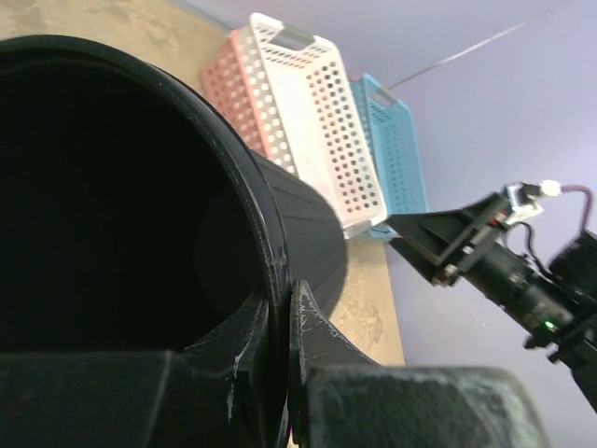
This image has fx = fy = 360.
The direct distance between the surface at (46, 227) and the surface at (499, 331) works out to 788 mm.
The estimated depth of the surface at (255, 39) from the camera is 431 mm.
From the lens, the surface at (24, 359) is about 33 mm away.
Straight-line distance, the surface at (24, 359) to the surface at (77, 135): 153 mm.
